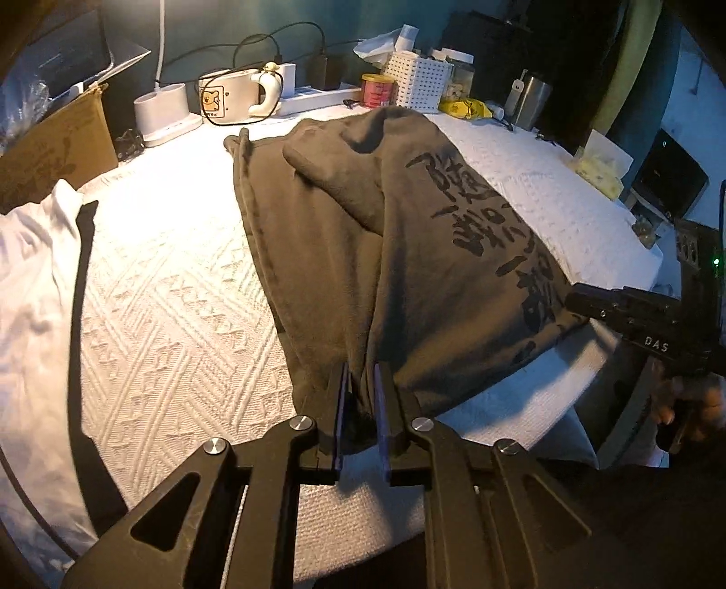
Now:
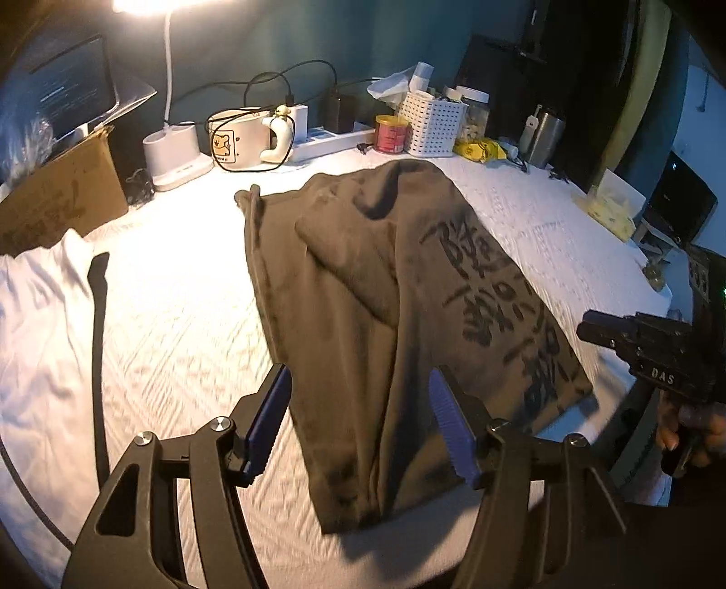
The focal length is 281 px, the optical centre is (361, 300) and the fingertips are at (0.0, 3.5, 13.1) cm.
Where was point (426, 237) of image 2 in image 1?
[412, 163]
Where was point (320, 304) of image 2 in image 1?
[307, 215]
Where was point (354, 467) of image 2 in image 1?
[344, 367]
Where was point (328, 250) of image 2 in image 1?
[315, 168]
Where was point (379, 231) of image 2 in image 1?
[365, 159]
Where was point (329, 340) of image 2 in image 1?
[316, 245]
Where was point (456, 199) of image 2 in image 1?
[441, 139]
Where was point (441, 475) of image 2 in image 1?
[439, 384]
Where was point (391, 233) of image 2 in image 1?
[377, 161]
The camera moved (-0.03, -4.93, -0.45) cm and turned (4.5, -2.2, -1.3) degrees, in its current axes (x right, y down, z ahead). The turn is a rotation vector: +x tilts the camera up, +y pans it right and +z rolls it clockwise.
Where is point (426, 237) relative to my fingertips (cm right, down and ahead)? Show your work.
In image 1: (412, 163)
Lens distortion: too large to triangulate
Depth by eye ≈ 25.1 cm
Right of the camera ≈ 6.0 cm
Down from the camera ≈ -5.8 cm
From the fingertips = (right, down, depth) − fingertips = (6.0, -5.8, 25.1) − (0.0, 3.5, 13.1) = (6.0, -9.3, 12.0) cm
If I closed now, would that point be between the fingertips? no
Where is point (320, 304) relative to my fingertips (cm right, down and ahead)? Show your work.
In image 1: (307, 215)
Lens distortion: small
Corrected for the turn = (307, 215) rotated by (-4.5, 2.2, 1.3) degrees = (321, 238)
Parallax in y = 238 − 304 = -66 px
Pixels from centre = 238 − 300 = -62 px
Depth = (focal length × move down − pixels from centre × move ahead) ÷ parallax = (281 × (-4.93) − (-62) × (-0.45)) ÷ (-66) = (-1385.33 − 27.9) ÷ (-66) = -1413.23 ÷ (-66) = 21.4 cm
Right of the camera = (x − centre x) × depth ÷ focal length = (320 − 361) × 21.4 ÷ 281 = -3.1 cm
Down from the camera = (y − centre y) × depth ÷ focal length = (304 − 300) × 21.4 ÷ 281 = 0.3 cm
From the fingertips = (right, down, depth) − fingertips = (-3.1, 0.3, 21.4) − (0.0, 3.5, 13.1) = (-3.1, -3.2, 8.3) cm
If I closed now, would that point be between the fingertips? no
